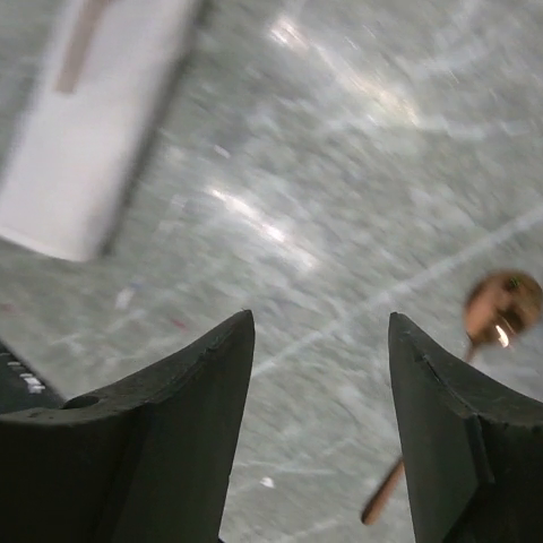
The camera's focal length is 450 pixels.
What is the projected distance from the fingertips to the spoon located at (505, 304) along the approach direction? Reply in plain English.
Approximately 0.07 m.
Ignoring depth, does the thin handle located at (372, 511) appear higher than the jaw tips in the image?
No.
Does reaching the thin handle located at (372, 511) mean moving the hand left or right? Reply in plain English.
Easy: right.
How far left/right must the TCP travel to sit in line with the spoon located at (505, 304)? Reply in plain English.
For the spoon located at (505, 304): 0.10 m to the right.
